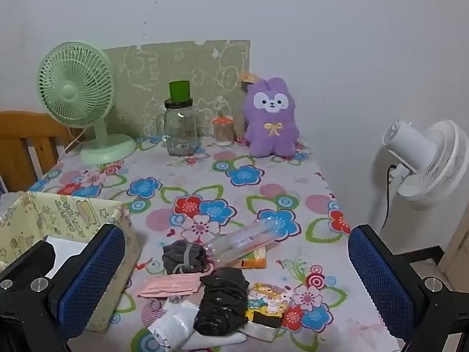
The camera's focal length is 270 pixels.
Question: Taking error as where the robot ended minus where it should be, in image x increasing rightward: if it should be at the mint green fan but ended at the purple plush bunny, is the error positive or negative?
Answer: Positive.

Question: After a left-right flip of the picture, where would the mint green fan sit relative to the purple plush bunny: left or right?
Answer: Right.

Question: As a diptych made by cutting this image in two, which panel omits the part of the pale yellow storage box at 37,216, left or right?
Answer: Right.

